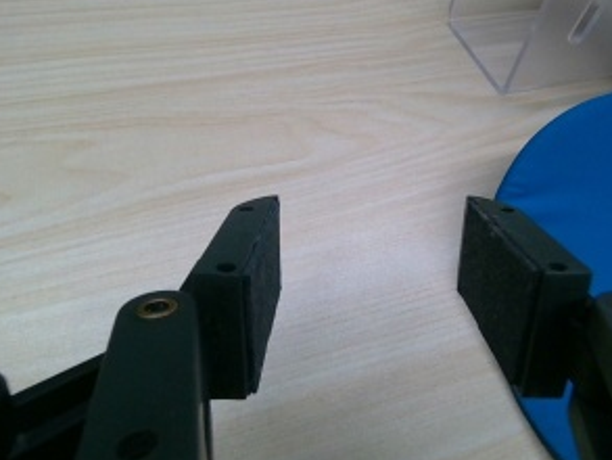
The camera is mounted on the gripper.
What's the depth of point 333,366 in this frame?
14.6cm.
is the camera less than 7cm away from point 483,369
Nope.
How far would I have to move to get from point 15,162 to point 97,277 in a straight line?
6.7cm.
Tell me the distance from the viewpoint to point 15,162.
19.0cm.
Guess how far point 13,93 is from the lens.
21.1cm.
Which one's further back, point 539,425 or point 571,170?
Point 571,170.
Estimate the camera's range to point 97,277.
16.3cm.
